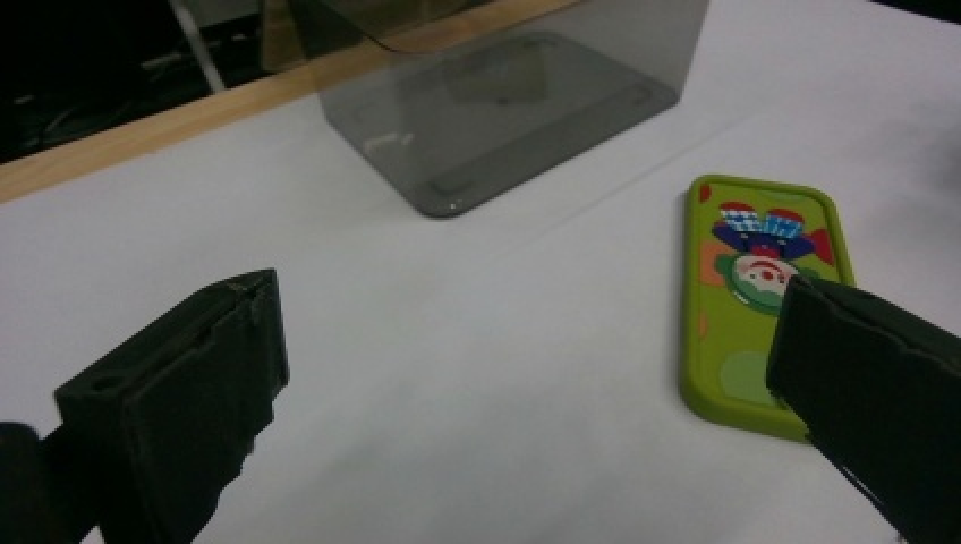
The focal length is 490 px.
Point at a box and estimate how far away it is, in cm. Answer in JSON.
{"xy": [474, 87], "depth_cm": 23.7}
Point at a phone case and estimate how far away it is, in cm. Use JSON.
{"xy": [764, 236], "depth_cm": 25.2}
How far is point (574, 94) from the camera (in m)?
0.282
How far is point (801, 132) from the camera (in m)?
0.327
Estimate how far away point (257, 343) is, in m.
0.077
